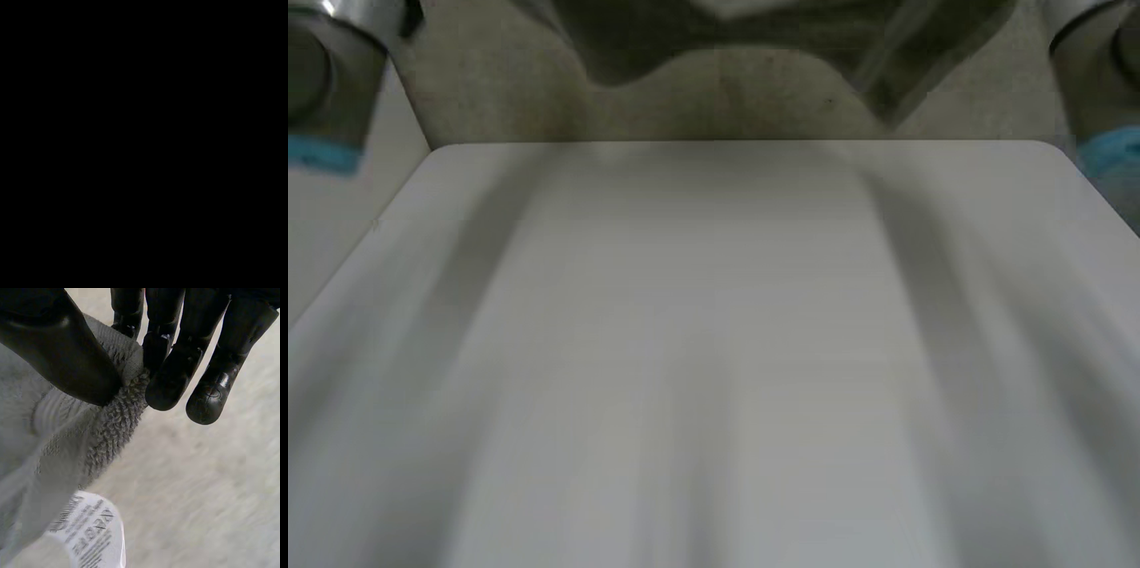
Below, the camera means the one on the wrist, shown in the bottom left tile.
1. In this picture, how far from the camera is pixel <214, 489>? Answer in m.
0.515 metres.
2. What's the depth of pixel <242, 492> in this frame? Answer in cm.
52.0 centimetres.
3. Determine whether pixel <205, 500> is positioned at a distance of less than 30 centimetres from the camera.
No.
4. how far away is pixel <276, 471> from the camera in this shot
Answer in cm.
53.7 centimetres.
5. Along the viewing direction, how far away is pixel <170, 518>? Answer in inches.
19.4 inches.
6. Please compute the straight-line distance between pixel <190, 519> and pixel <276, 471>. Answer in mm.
232 millimetres.
